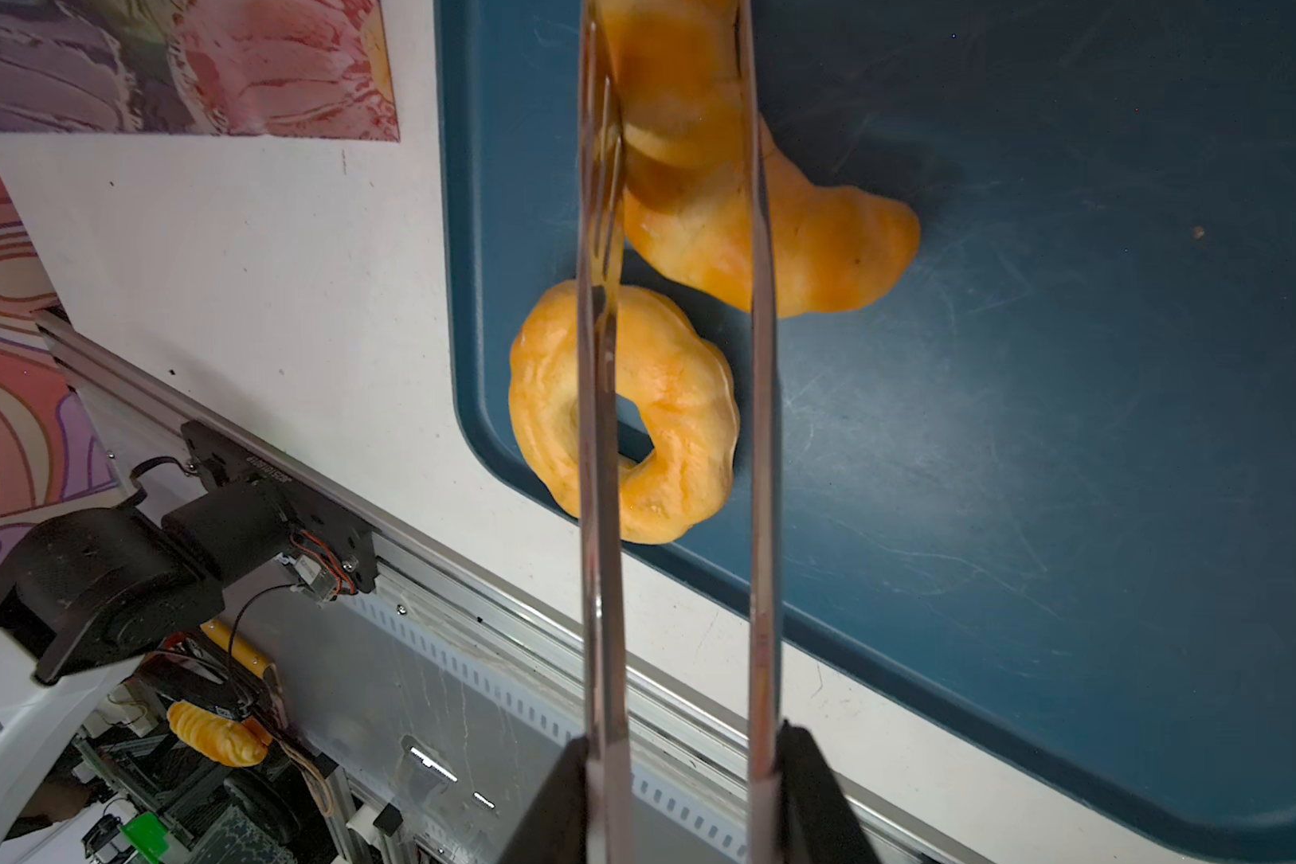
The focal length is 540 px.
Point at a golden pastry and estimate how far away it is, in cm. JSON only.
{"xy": [671, 368], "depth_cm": 18.9}
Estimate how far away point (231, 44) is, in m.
0.176
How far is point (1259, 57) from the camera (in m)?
0.119
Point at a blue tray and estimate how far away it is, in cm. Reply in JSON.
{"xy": [1128, 447], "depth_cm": 16.2}
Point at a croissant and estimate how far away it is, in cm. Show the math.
Position in the image: (225, 740)
Edge pixels: (168, 722), (266, 752)
Size in the image = sqrt((266 - 168)**2 + (752 - 722)**2) = 102 px
Physical size ~ 13.7 cm
Depth = focal length * physical size / size in the image = 540 * 13.7 / 102 = 72.5 cm
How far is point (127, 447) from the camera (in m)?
0.522
